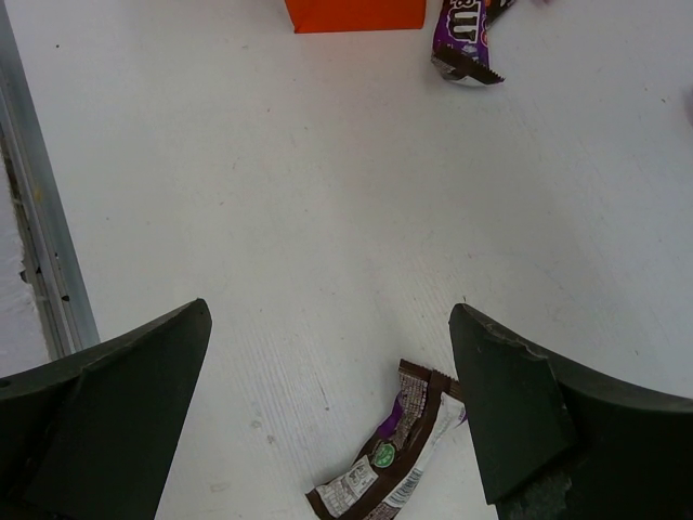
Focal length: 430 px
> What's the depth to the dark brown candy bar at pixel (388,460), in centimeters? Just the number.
27.2
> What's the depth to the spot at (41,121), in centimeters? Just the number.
38.6
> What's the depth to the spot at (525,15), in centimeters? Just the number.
34.7
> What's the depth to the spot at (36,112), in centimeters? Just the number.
38.9
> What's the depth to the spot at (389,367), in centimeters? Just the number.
31.2
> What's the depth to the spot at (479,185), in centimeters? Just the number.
32.7
